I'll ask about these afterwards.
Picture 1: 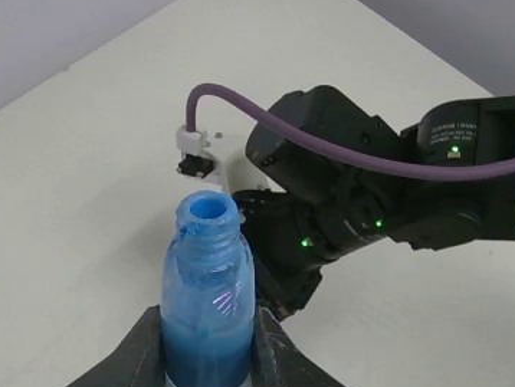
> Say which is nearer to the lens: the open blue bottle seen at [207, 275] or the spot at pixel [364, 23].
open blue bottle seen at [207, 275]
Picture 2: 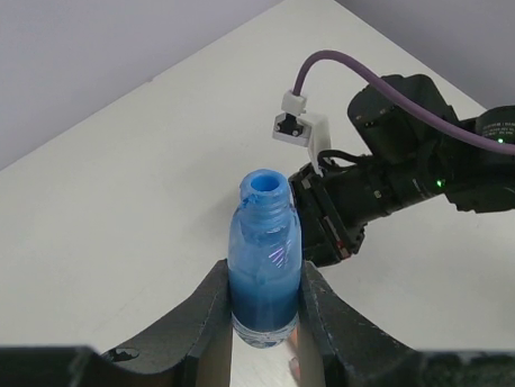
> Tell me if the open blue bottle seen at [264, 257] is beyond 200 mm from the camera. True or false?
false
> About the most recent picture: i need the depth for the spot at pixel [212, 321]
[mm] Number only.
93
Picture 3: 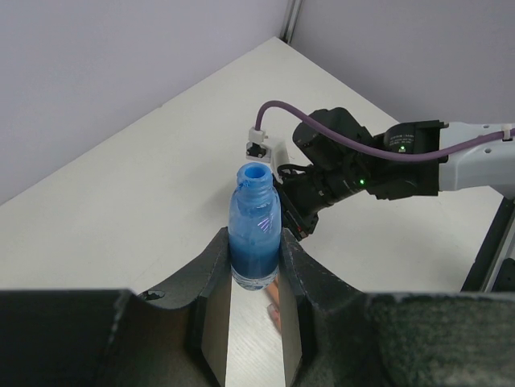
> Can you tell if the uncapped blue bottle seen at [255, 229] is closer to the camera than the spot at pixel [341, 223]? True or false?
true
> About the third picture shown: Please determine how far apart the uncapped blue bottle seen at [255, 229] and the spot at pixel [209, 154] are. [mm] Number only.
546
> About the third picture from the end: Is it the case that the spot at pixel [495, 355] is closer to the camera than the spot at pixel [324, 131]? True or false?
false
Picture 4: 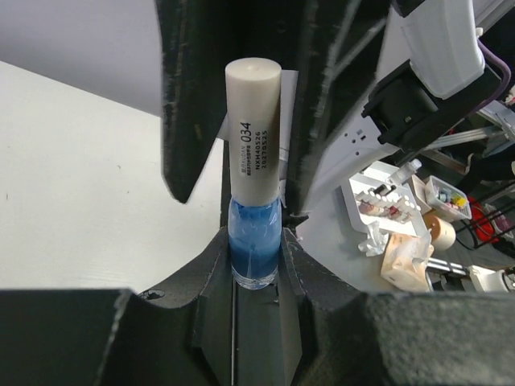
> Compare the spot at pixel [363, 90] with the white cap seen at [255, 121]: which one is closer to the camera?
white cap seen at [255, 121]
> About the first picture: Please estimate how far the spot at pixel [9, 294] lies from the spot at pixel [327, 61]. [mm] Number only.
494
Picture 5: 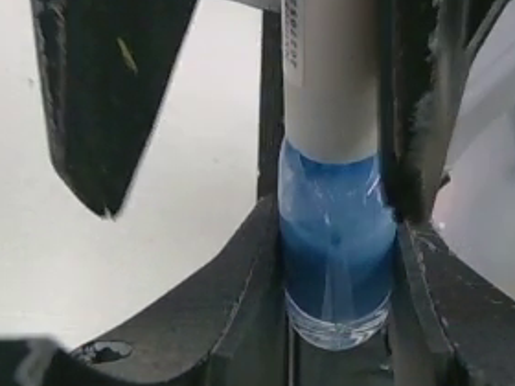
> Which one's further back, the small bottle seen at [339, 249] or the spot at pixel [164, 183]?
spot at pixel [164, 183]
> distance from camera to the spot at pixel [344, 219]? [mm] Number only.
116
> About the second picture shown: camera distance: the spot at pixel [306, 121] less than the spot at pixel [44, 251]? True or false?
true
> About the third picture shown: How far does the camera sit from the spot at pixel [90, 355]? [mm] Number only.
31
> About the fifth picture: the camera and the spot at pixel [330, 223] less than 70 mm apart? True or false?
false
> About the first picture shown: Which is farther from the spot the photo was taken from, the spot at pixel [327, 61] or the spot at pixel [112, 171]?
spot at pixel [327, 61]
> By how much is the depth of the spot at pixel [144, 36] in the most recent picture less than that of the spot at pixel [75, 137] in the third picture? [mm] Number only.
450
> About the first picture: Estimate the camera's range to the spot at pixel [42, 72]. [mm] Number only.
655
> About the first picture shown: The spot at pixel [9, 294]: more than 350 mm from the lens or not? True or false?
true
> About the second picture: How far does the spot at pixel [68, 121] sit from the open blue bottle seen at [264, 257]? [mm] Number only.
594
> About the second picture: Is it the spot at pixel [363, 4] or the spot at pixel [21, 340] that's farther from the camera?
spot at pixel [363, 4]
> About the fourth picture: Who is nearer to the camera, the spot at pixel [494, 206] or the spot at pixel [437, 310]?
spot at pixel [437, 310]
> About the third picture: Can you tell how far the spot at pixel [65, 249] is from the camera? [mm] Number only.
506
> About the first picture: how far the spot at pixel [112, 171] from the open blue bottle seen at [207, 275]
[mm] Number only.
537
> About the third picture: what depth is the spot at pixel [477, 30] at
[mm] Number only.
611
